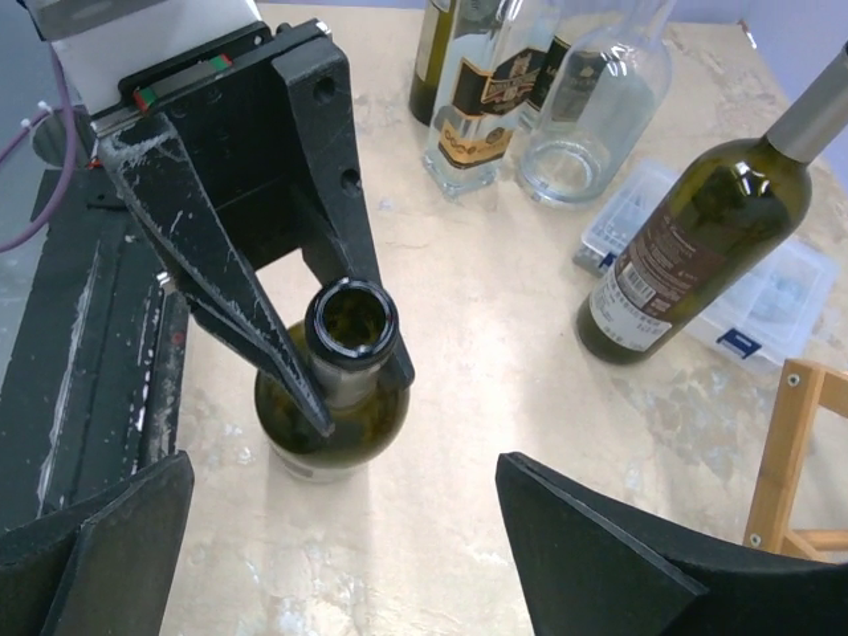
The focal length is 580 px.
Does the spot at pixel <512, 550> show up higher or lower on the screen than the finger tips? Lower.
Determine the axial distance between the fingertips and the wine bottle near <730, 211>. 0.217 m.
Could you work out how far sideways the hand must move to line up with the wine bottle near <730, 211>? 0.235 m right.
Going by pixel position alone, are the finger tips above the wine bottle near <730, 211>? No.
